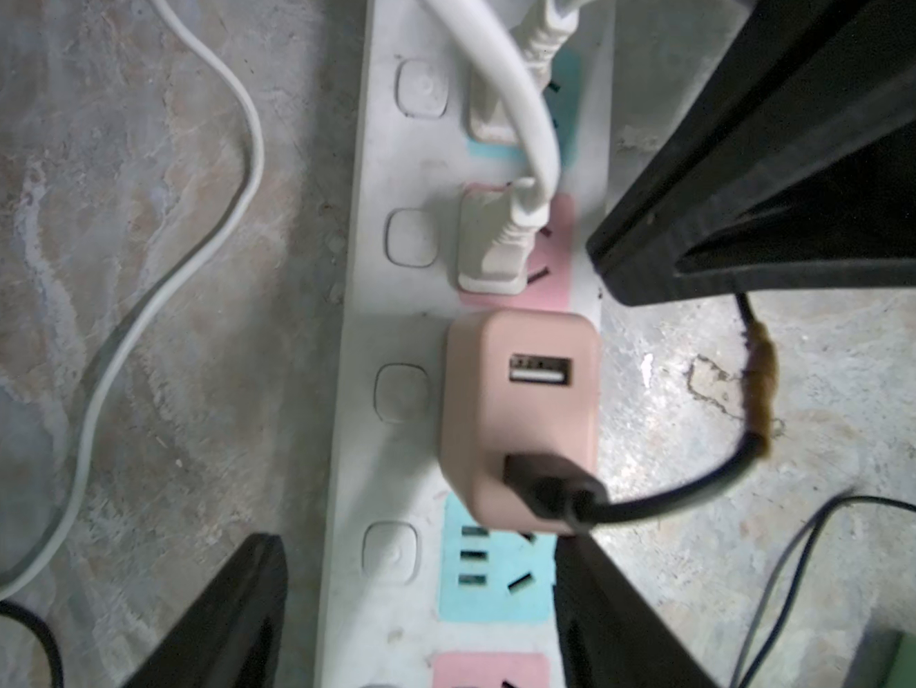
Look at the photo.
Wrist-cam up/down from the gripper axis toward the pink USB adapter at x=524, y=417 ... up
the white power strip at x=359, y=314 above/below tool axis (wrist cam) ... 1 inch up
the white power strip at x=359, y=314 distance along gripper axis ... 2 inches
